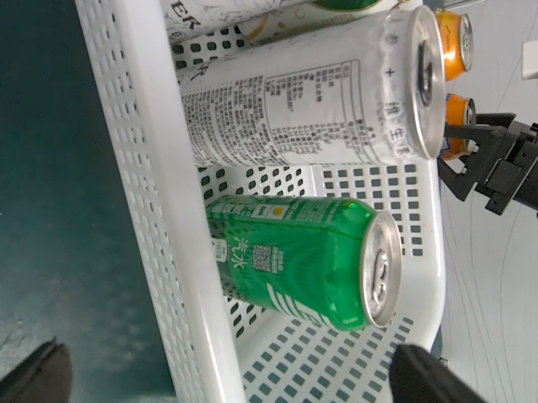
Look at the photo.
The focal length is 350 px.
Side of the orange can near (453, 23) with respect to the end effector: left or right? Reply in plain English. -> Hmm, right.
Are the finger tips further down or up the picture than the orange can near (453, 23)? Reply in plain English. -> In the picture, the finger tips appear further down.
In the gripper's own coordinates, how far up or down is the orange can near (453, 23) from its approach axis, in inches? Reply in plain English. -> That's 2.0 inches up, gripper frame.
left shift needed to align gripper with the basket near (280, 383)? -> no
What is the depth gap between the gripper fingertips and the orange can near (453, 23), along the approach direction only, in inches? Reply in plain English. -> 11.4 inches forward.
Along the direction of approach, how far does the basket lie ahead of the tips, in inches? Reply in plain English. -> I'd say 3.5 inches.
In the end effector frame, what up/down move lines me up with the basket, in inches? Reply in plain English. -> It's 5.7 inches down.
